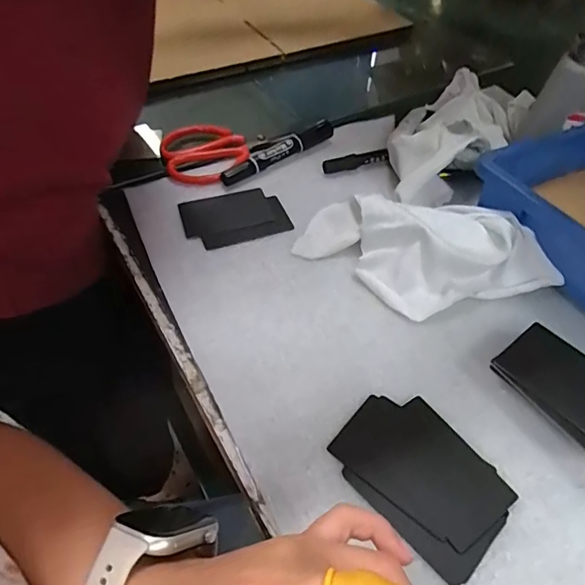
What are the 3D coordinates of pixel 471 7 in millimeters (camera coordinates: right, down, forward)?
(310, -493, 838)

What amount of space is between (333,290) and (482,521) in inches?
7.72

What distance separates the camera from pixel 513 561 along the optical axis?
273 mm

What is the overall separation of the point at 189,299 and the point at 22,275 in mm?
160

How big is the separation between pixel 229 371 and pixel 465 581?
0.194 meters

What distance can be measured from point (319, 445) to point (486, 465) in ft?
0.347

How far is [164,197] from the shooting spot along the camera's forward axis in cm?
47.2

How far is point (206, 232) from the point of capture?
0.444 meters

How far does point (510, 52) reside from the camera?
3.173ft

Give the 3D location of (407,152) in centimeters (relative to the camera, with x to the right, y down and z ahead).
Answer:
(10.7, -13.0, 45.0)

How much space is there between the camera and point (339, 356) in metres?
0.362

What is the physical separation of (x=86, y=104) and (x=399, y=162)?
0.275 meters

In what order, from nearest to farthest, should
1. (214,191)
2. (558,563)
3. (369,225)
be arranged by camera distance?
(558,563) → (369,225) → (214,191)

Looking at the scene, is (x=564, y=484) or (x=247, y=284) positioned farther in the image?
(x=247, y=284)

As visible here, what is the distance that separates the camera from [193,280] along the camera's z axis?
412 millimetres

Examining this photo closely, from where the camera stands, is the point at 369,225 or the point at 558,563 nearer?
the point at 558,563

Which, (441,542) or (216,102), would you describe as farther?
(216,102)

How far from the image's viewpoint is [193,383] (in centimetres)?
35.2

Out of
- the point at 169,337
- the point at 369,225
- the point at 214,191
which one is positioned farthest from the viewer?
the point at 214,191

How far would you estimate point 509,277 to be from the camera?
0.392 metres

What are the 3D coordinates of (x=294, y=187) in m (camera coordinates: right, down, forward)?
(0.002, -0.105, 0.488)

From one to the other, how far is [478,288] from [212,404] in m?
0.231

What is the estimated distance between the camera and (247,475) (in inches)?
12.09
